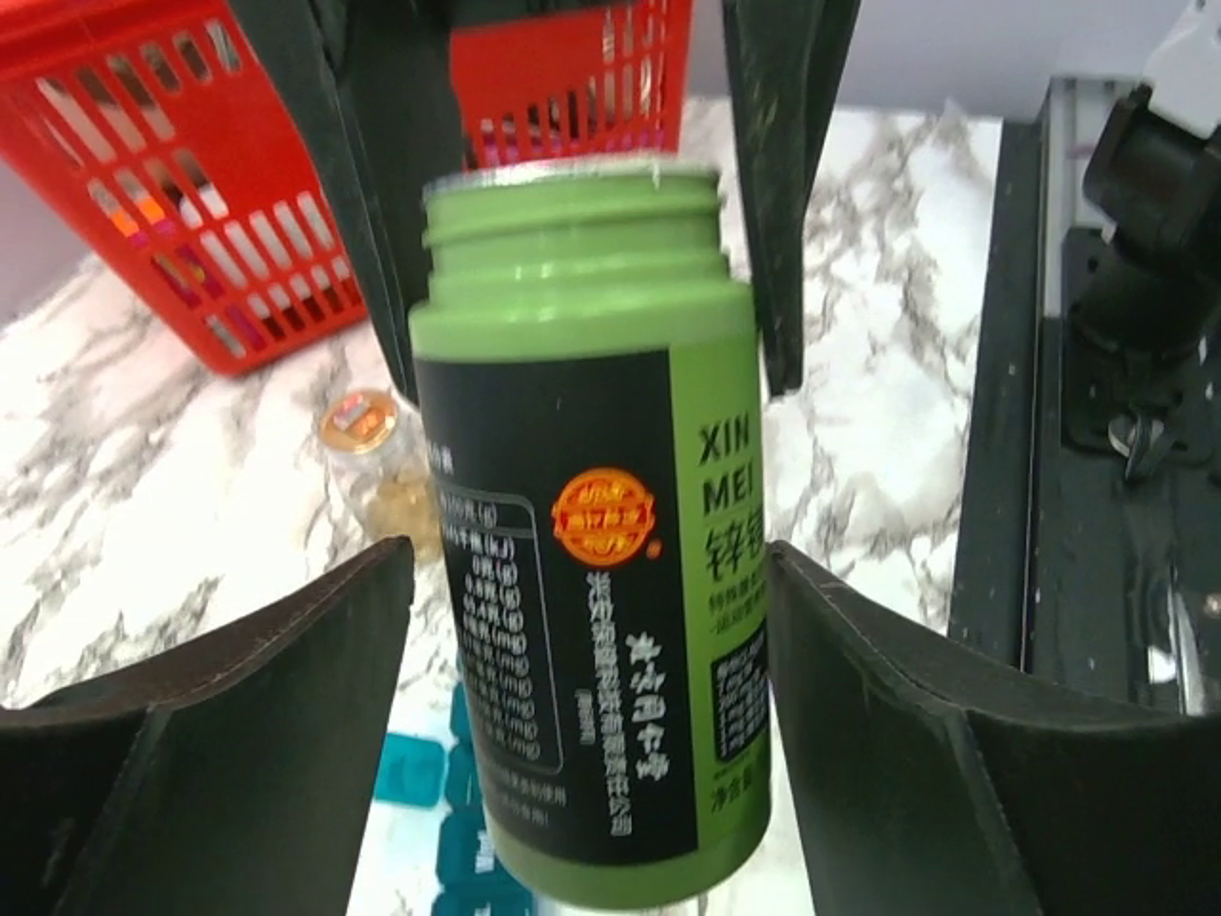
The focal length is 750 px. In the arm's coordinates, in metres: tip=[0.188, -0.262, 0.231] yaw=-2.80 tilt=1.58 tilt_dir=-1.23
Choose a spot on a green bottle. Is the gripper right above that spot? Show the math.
Green bottle: at (582, 333)
Where the gripper would land: (583, 561)
Gap right in the picture ≈ 0.013 m
Gap up in the picture ≈ -0.015 m (as if seen from straight overhead; perspective puts the point's pixel above the landing spot)
Picture right, in the arm's axes = (cos(yaw), sin(yaw)) = (cos(-2.80), sin(-2.80)) = (-0.942, -0.335)
Picture up, in the arm's axes = (-sin(yaw), cos(yaw)) = (0.335, -0.942)
Move = gap right * picture right + gap up * picture up = 0.013 * (-0.942, -0.335) + (-0.015) * (0.335, -0.942) = (-0.017, 0.010) m
Target = tip + move = (0.188, -0.262) + (-0.017, 0.010) = (0.171, -0.252) m
Length of the move = sqrt((-0.017)^2 + 0.010^2) = 0.01972 m
Lined up (within 0.02 m)? 0.01972 < 0.02, so yes
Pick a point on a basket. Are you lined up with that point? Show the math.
Basket: at (145, 123)
Where the gripper would land: (583, 561)
Gap right in the picture ≈ -0.233 m
Gap up in the picture ≈ 0.288 m
Picture right, in the arm's axes = (cos(yaw), sin(yaw)) = (cos(-2.80), sin(-2.80)) = (-0.942, -0.335)
Picture up, in the arm's axes = (-sin(yaw), cos(yaw)) = (0.335, -0.942)
Move = gap right * picture right + gap up * picture up = -0.233 * (-0.942, -0.335) + 0.288 * (0.335, -0.942) = (0.316, -0.193) m
Target = tip + move = (0.188, -0.262) + (0.316, -0.193) = (0.504, -0.455) m
Length of the move = sqrt(0.316^2 + (-0.193)^2) = 0.370 m
Lined up (within 0.02 m)? 0.370 >= 0.02, so no
